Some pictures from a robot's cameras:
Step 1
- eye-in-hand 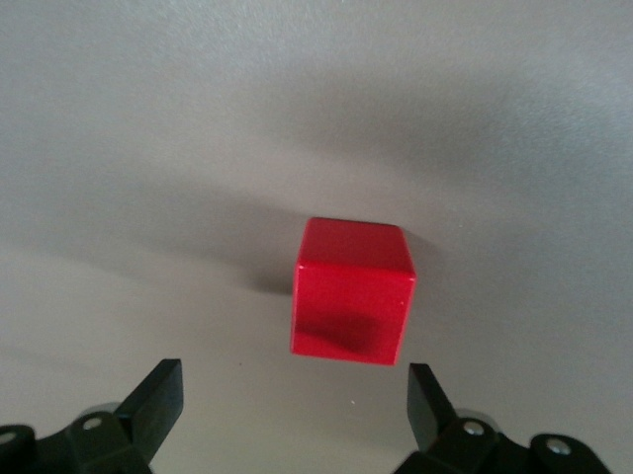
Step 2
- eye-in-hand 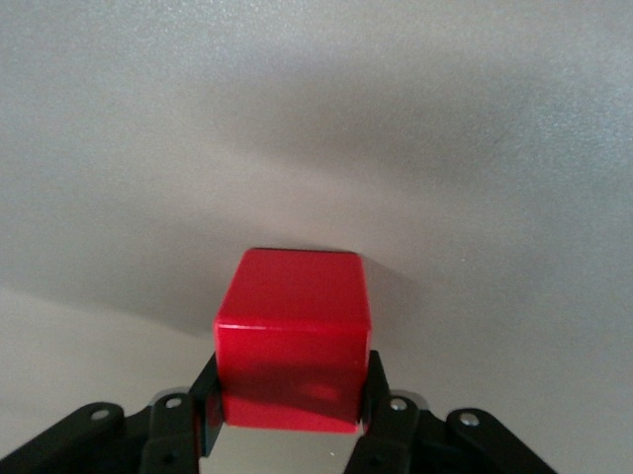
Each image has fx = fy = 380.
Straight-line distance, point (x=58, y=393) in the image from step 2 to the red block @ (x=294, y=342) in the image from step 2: 17.2 centimeters.
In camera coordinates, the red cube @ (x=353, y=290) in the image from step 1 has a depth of 16.5 centimeters.
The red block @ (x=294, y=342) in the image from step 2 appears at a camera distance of 12.4 centimeters.
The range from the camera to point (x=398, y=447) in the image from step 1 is 27.2 centimeters.
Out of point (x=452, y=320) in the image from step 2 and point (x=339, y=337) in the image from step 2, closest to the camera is point (x=339, y=337) in the image from step 2.
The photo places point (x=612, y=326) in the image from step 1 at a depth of 21.6 centimeters.
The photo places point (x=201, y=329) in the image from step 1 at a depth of 24.1 centimeters.
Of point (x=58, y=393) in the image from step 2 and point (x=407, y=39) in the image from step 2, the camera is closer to point (x=407, y=39) in the image from step 2.
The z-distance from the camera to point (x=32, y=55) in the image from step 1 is 17.9 centimeters.
